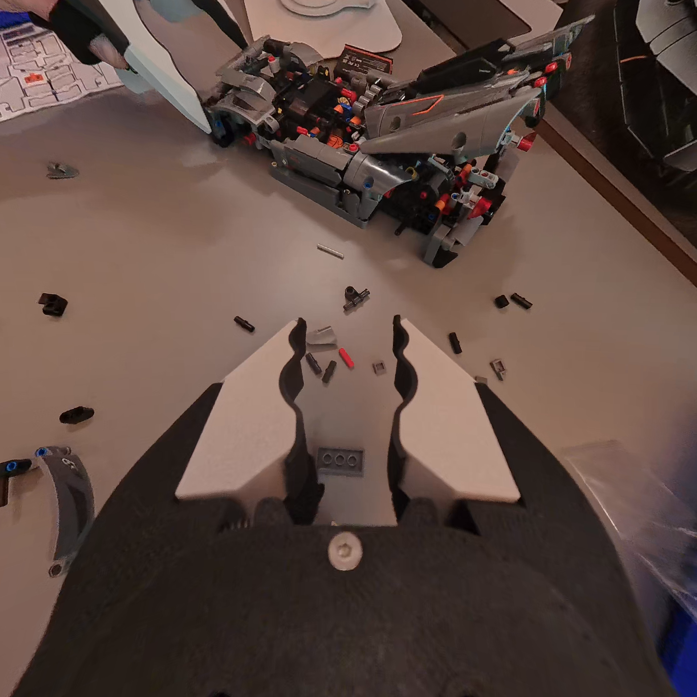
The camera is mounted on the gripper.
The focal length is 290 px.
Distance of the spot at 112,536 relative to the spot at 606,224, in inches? 14.7 inches
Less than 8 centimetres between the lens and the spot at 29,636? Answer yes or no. no
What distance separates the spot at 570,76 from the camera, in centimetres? 28.8 centimetres
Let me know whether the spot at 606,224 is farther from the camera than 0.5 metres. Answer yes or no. no
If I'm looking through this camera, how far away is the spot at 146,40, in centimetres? 20.7 centimetres
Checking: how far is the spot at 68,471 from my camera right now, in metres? 0.172 metres
